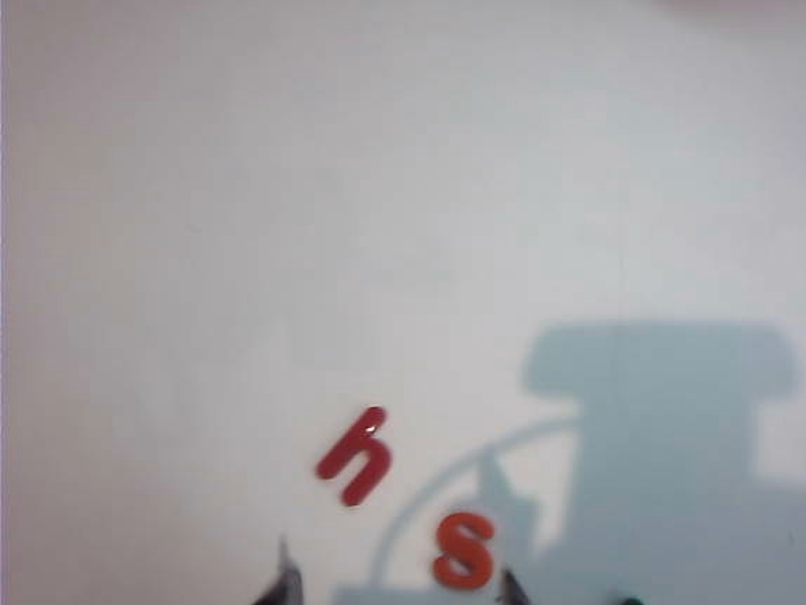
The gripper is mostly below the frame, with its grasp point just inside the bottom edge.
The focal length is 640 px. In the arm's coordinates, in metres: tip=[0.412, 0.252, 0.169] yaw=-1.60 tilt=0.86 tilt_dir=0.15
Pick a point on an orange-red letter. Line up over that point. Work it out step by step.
Orange-red letter: at (464, 532)
Spot straight below the gripper: (509, 555)
Offset right in the image ≈ -0.015 m
Offset up in the image ≈ 0.007 m
Image right, in the arm's axes = (cos(yaw), sin(yaw)) = (cos(-1.60), sin(-1.60)) = (-0.029, -1.000)
Image up, in the arm's axes = (-sin(yaw), cos(yaw)) = (1.000, -0.029)
Move = offset right × image right + offset up × image up = -0.015 × (-0.029, -1.000) + 0.007 × (1.000, -0.029) = (0.007, 0.015) m
New position = tip + move = (0.412, 0.252) + (0.007, 0.015) = (0.419, 0.267) m
Length of the move = √(0.007² + 0.015²) = 0.017 m
Lined up before the move (within 0.02 m)? 0.017 < 0.02, so yes
